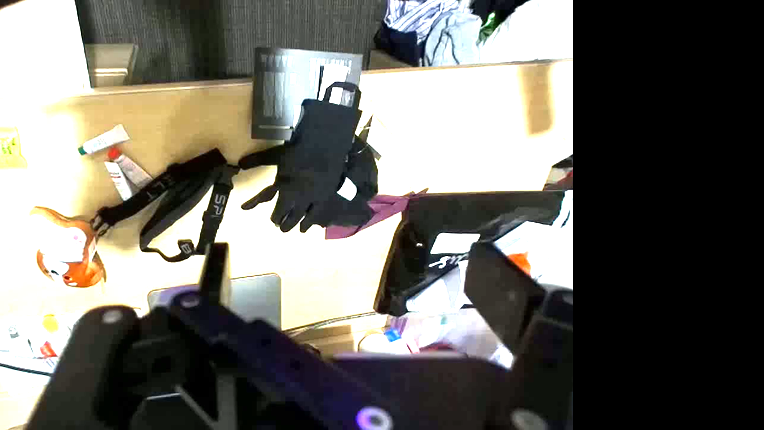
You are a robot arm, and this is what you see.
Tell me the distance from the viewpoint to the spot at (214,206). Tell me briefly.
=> Around 68.8 cm.
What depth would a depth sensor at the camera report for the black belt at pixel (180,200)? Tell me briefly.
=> Maybe 67.0 cm.
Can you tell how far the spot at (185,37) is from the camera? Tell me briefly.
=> Its depth is about 128.7 cm.
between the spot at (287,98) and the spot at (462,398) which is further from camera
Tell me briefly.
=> I think the spot at (287,98).
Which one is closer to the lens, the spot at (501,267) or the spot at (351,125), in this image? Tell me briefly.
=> The closer one is the spot at (501,267).
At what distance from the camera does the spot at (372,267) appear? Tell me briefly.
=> Roughly 87.1 cm from the viewpoint.
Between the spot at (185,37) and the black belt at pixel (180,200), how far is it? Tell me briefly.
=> About 80.7 cm.
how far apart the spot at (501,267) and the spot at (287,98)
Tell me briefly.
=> About 51.5 cm, straight-line.
